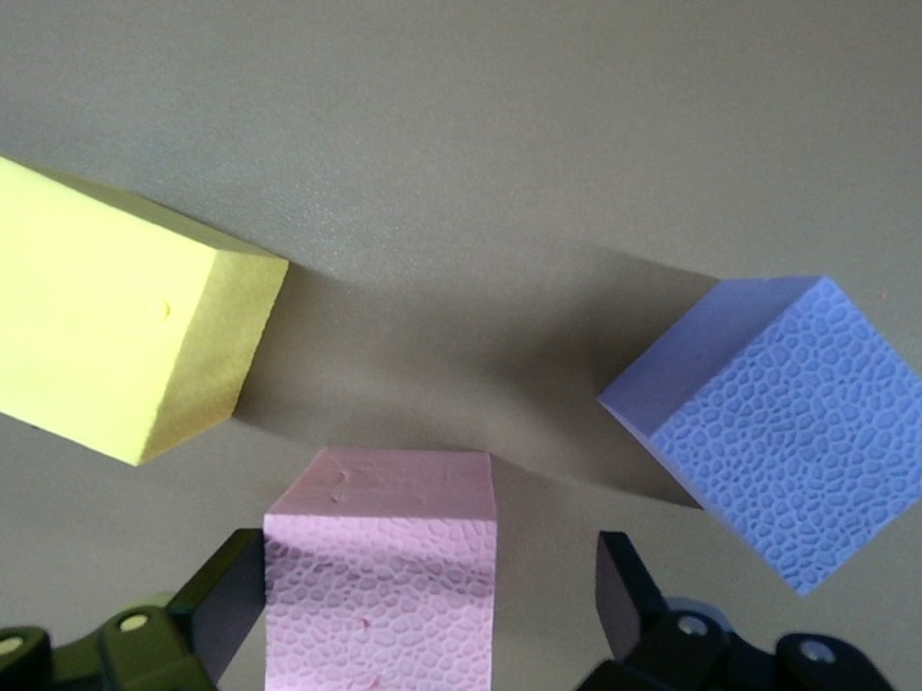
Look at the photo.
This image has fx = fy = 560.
(1) Which is farther from the tips of the gripper's fingers, the pink block at 382,536 or the yellow block at 136,308?
Solution: yellow block
(2) which direction does the purple block at 772,399 need to be dragged to reach the yellow block at 136,308, right or left?
Solution: left
(3) Answer up or down. In the frame, which way is the pink block at 382,536 from the purple block at 772,399?
Solution: down
